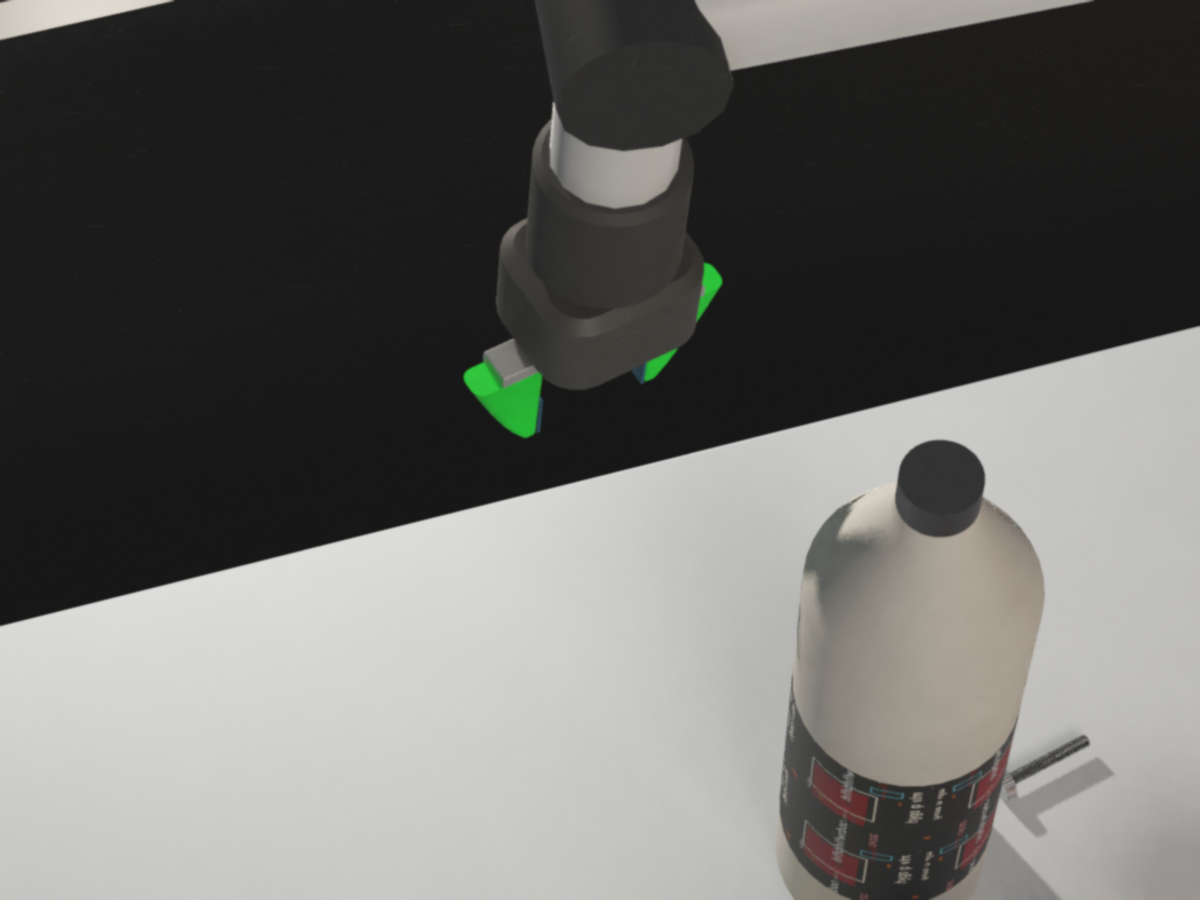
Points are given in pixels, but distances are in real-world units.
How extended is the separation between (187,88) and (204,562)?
1.443ft

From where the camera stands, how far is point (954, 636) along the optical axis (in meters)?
1.188

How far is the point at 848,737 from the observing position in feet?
4.098

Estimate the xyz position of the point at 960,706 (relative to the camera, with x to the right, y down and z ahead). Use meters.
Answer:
(0.130, 0.092, 1.213)

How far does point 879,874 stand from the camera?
133.9 cm

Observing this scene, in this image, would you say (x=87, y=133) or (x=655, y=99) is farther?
(x=87, y=133)

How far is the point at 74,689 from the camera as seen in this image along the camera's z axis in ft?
4.794

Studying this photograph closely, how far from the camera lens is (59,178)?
1.592 m

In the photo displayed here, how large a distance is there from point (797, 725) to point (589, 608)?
8.20 inches

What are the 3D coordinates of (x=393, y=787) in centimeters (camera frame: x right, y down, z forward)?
(-8.8, 14.4, 143.7)

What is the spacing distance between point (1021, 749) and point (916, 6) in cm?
47.2

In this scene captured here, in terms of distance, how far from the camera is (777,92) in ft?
5.575

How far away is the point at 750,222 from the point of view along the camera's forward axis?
1794 mm

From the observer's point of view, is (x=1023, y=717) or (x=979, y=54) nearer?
(x=1023, y=717)

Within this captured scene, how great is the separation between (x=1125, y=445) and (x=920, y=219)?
0.346 metres

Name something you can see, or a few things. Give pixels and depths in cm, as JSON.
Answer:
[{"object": "bottle", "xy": [906, 686], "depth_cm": 119.9}]

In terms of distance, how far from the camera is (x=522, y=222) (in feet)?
3.922

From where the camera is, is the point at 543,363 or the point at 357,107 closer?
the point at 543,363
